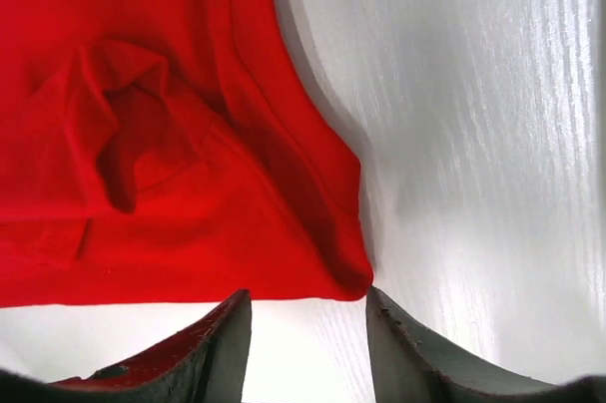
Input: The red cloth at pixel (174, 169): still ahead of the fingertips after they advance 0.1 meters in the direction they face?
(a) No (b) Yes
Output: a
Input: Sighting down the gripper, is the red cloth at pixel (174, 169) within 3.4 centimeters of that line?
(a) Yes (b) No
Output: b
